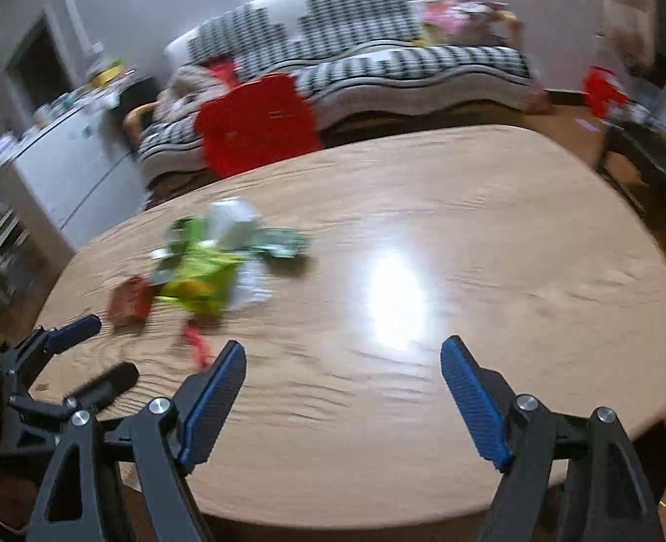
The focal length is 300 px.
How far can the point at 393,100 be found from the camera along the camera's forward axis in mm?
880

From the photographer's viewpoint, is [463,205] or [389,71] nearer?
[463,205]

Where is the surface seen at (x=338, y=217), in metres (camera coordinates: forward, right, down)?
(0.377, 0.007, -0.067)

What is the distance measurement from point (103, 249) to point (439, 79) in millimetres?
1094

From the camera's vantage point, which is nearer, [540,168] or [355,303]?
[355,303]

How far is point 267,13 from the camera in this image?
3.542 feet

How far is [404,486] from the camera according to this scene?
0.167 meters

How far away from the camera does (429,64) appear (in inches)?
31.53

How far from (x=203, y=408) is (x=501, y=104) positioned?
46.90 inches

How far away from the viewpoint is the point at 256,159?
0.829 m

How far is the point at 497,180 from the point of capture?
0.348m

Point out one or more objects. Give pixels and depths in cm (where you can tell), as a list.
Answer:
- red plastic chair (257, 122): 78.2 cm
- white cabinet (72, 169)
- table (490, 237): 29.0 cm
- black-and-white patterned sofa (367, 41): 111.4 cm

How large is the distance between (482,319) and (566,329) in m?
0.082

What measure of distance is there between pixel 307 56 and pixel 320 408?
148.8 cm

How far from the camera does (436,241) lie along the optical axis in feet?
1.009

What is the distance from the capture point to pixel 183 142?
3.352ft

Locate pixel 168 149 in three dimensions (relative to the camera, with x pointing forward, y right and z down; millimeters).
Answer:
(1033, -681, -493)

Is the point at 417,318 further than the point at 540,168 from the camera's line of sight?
No
